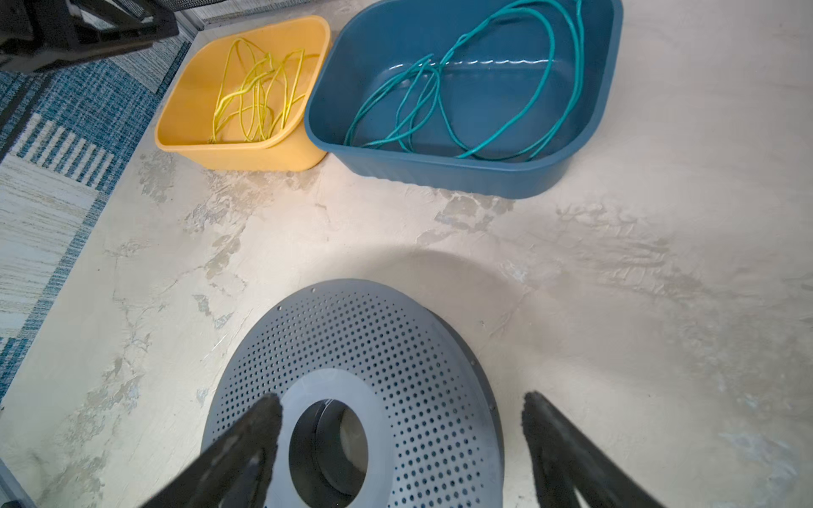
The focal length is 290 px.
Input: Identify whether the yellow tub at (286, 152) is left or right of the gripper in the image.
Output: left
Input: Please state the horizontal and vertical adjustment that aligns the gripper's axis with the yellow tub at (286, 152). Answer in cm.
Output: 11.7 centimeters left, then 3.9 centimeters up
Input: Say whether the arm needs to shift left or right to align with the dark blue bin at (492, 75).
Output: right
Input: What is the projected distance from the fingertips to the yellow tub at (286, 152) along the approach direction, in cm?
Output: around 24.8 centimeters
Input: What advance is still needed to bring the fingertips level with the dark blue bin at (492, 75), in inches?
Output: around 10.6 inches
